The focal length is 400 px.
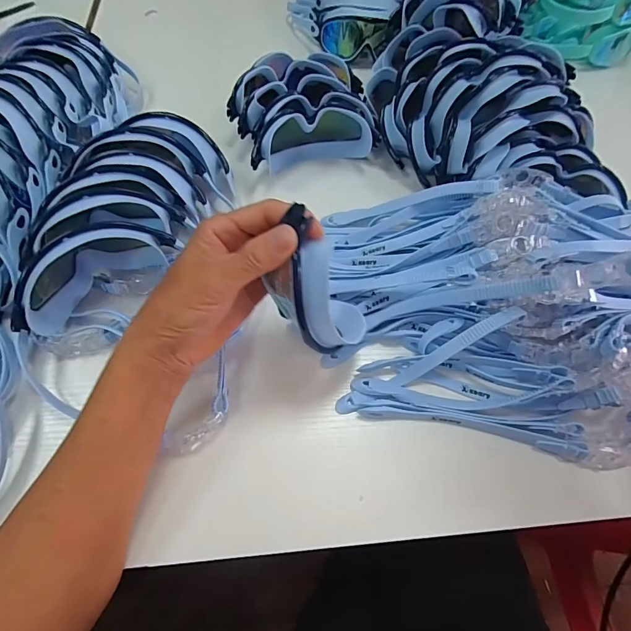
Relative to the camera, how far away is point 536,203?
36.6 centimetres

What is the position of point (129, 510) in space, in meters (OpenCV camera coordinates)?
(-0.130, 0.137, 0.280)

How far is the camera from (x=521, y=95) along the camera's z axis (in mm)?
407

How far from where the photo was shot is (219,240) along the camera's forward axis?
0.265 meters

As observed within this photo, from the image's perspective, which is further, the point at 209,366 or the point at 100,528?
the point at 209,366

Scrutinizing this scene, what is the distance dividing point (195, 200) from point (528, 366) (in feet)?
1.169

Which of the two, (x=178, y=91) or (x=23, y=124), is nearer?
(x=23, y=124)

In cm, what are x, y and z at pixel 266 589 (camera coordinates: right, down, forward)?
(-11.0, 62.2, 90.5)

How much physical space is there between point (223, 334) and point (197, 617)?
88.4cm

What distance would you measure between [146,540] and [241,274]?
0.217 metres

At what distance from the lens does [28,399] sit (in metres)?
0.346

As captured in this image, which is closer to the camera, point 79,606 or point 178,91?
point 79,606

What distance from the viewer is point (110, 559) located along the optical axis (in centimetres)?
26.9

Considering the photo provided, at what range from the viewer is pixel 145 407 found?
0.884 ft

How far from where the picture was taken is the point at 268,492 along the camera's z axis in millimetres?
322

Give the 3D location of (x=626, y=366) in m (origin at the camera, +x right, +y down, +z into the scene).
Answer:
(0.247, 0.041, 0.318)

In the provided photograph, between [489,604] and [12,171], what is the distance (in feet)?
2.137

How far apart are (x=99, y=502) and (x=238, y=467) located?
102 millimetres

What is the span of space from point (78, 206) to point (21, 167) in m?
0.113

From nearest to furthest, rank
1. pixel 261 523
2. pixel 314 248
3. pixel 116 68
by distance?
pixel 314 248
pixel 261 523
pixel 116 68

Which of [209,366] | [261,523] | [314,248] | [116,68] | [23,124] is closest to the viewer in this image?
[314,248]

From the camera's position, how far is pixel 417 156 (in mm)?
450

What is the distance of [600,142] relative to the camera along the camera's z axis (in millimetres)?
682
